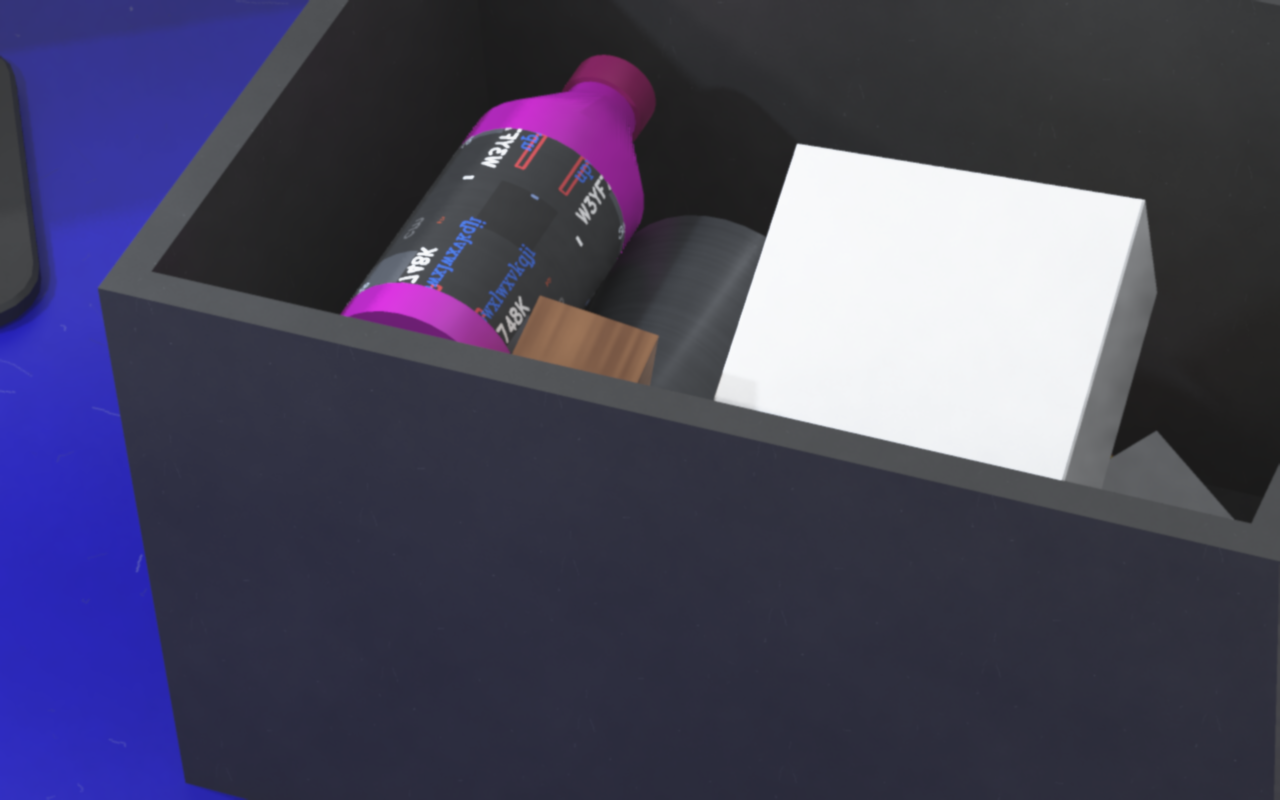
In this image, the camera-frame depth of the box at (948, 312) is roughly 1.62 m.
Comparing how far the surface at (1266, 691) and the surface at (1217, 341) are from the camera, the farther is the surface at (1217, 341).
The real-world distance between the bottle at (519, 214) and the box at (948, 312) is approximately 0.15 m.
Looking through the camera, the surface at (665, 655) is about 1.60 m away.
